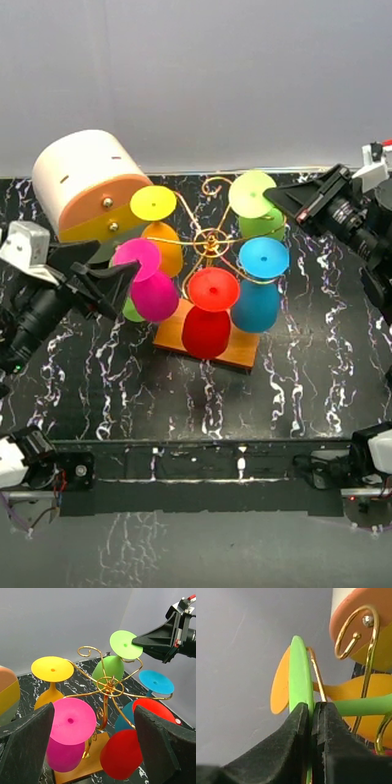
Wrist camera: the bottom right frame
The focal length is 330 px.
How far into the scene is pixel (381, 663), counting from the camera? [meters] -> Approx. 0.577 meters
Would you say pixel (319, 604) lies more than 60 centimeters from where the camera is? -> Yes
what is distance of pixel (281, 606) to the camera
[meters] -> Approx. 0.862 meters
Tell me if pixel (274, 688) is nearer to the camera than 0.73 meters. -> Yes
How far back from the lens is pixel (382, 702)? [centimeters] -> Approx. 17.9 centimeters
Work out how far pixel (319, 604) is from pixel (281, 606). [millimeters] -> Approx. 108 millimeters
